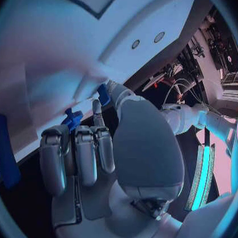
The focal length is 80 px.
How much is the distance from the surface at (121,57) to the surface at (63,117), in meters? That's roughly 0.145 meters.
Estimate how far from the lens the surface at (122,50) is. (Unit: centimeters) Somewhere near 7.8 centimeters.
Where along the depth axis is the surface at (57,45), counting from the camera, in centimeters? Approximately 3.5 centimeters.
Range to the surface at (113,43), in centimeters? Estimated at 6.6 centimeters.
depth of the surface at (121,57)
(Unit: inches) Depth: 3.6 inches.
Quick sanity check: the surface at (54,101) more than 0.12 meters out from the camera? no
